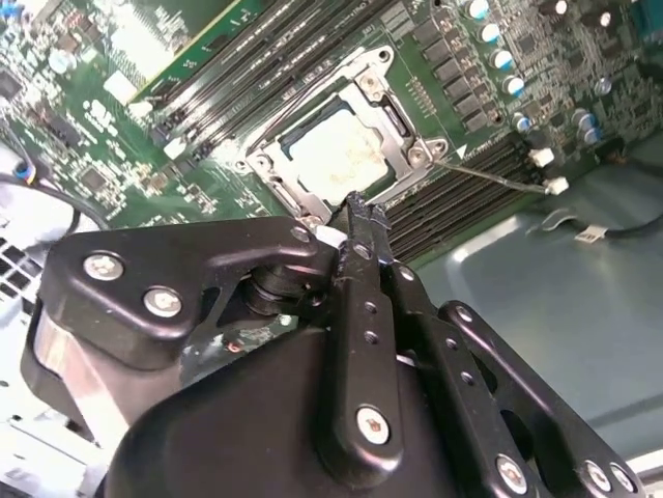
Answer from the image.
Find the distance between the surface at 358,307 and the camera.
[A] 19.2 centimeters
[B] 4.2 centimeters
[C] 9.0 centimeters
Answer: [C]
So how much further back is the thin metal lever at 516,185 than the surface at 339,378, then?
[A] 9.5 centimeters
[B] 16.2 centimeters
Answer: [B]
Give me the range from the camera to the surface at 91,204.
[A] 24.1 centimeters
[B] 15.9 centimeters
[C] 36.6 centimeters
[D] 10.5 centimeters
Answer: [A]
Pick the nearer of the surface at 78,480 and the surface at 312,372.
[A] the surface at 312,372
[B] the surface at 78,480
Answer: [A]
